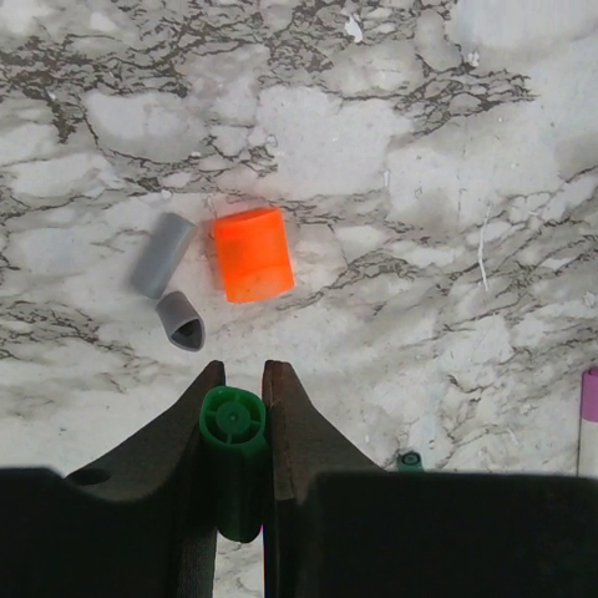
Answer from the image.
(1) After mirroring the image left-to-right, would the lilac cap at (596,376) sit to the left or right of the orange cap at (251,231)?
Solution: left
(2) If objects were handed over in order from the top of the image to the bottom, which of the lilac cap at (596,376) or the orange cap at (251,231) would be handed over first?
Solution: the orange cap
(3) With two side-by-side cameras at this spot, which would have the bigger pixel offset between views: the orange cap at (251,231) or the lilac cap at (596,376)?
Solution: the orange cap
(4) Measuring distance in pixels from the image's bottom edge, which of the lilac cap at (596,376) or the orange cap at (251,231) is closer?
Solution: the lilac cap
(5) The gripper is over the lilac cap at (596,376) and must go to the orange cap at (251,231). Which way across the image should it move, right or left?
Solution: left
